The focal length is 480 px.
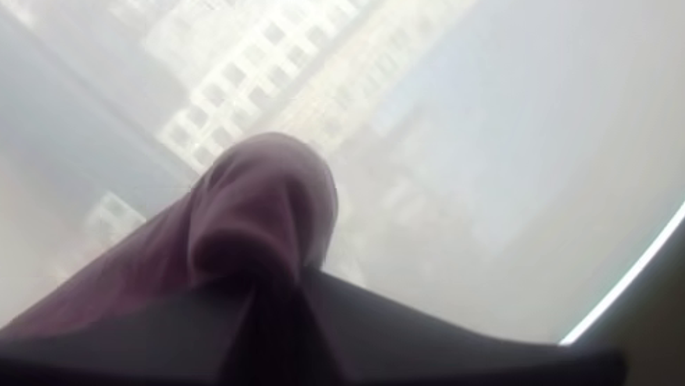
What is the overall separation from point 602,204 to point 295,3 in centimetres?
45.7

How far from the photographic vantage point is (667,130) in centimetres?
54.6

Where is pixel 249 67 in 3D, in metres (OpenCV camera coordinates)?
(-0.084, -0.114, 0.421)

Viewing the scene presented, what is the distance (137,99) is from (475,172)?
355mm

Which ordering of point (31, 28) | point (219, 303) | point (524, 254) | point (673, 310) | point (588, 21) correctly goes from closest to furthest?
point (219, 303) < point (31, 28) < point (588, 21) < point (524, 254) < point (673, 310)

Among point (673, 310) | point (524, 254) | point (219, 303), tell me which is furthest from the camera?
point (673, 310)

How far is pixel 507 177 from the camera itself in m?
0.520

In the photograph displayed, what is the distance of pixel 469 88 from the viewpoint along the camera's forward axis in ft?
1.541

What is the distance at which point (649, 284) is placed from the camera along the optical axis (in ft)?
2.142

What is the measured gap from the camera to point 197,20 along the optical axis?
0.394m

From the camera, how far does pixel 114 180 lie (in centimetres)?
43.1

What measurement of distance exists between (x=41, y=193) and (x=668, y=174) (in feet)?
2.607

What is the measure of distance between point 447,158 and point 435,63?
0.101 meters

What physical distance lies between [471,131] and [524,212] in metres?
0.132

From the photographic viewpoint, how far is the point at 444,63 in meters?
0.454

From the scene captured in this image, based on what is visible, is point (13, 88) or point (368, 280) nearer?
point (13, 88)

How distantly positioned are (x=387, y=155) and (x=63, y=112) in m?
0.324

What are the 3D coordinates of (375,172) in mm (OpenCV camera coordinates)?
(33, -21, 485)

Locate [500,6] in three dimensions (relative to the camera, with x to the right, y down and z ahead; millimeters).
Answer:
(165, -184, 441)

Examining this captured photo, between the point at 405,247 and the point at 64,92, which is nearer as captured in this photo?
the point at 64,92

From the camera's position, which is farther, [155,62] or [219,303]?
[155,62]

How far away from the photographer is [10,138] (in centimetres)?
38.8

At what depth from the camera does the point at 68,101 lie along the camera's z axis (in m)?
0.393
